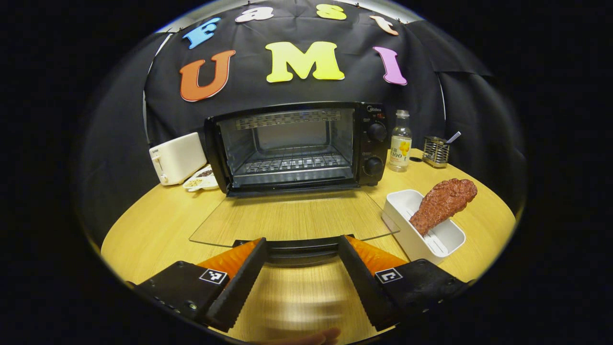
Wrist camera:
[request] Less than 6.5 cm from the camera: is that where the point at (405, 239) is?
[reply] no
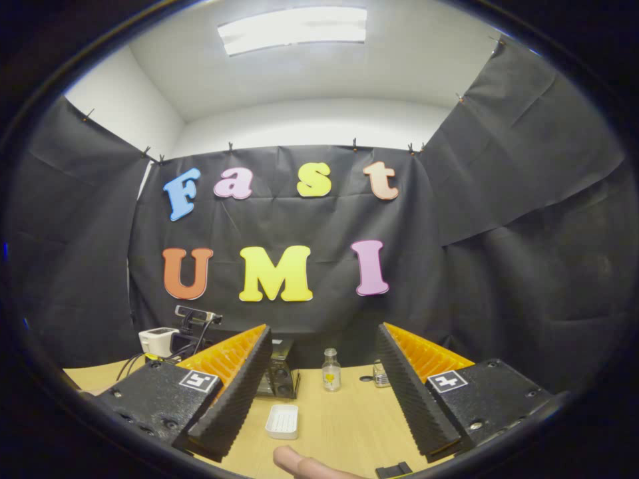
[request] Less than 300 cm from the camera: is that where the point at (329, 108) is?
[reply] yes
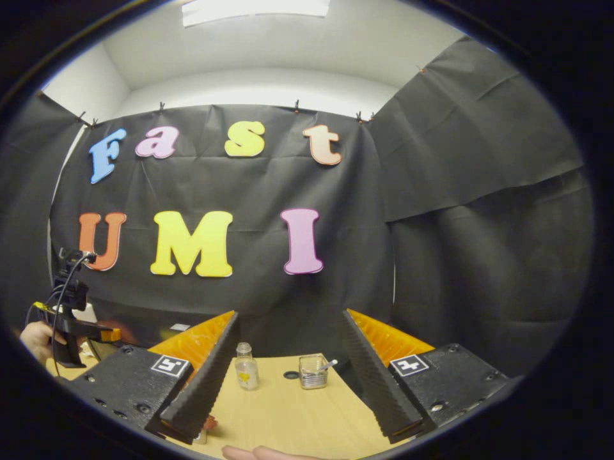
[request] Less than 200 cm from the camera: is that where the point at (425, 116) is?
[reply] yes
